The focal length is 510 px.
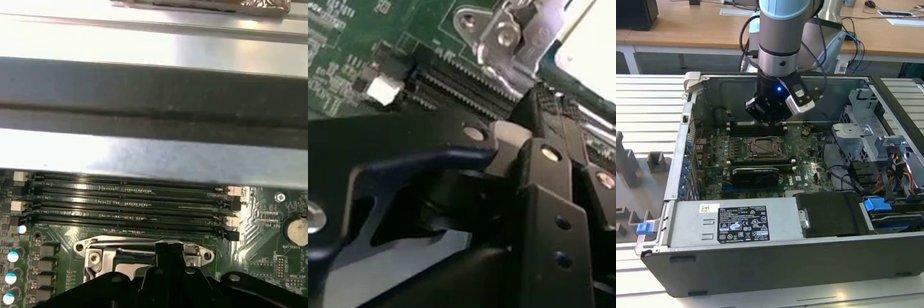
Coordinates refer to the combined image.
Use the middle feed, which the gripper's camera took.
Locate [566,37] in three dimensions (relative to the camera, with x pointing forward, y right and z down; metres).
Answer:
(0.158, 0.033, -0.037)

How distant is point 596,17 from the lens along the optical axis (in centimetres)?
15.2

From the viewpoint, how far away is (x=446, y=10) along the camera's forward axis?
0.547 ft

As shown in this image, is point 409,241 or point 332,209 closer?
point 332,209

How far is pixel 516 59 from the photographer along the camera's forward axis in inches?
6.50

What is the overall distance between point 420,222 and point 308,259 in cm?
4.1

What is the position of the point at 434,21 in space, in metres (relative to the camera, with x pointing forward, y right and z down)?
(0.169, -0.009, -0.044)

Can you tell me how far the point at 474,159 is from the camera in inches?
4.33

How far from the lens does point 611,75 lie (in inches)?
6.40

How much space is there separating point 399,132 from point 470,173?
0.057 ft

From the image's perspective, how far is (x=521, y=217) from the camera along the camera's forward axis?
9.0 centimetres

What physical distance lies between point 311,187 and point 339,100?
0.391ft

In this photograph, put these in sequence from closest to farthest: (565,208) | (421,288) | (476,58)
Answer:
(421,288) → (565,208) → (476,58)

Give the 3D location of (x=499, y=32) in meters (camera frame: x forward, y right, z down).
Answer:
(0.163, 0.012, -0.039)

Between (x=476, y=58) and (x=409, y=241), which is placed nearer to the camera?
(x=409, y=241)

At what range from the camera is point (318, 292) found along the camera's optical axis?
0.075m

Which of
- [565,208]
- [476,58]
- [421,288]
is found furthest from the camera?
[476,58]

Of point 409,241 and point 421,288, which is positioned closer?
point 421,288

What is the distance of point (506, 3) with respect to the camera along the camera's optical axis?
6.16 inches

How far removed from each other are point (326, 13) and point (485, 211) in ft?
0.323

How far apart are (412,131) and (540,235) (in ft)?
0.112

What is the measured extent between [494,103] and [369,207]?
0.313 ft

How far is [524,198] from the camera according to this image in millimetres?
96
